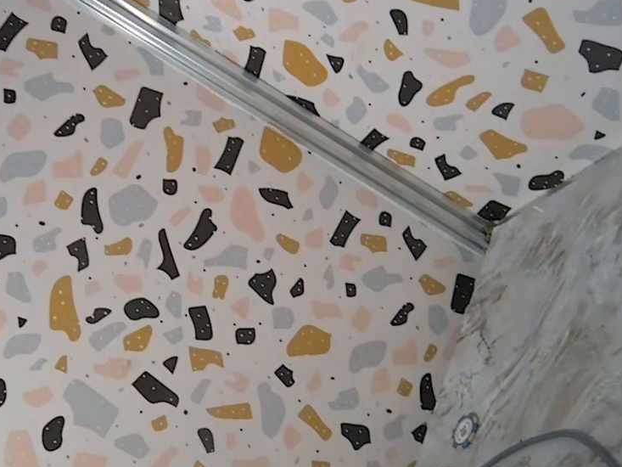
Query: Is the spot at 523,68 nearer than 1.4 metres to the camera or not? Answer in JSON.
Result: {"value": true}
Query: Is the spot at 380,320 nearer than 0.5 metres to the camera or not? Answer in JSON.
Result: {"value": false}
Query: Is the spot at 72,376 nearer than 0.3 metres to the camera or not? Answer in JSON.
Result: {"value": false}
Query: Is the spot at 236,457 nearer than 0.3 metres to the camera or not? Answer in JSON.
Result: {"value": false}
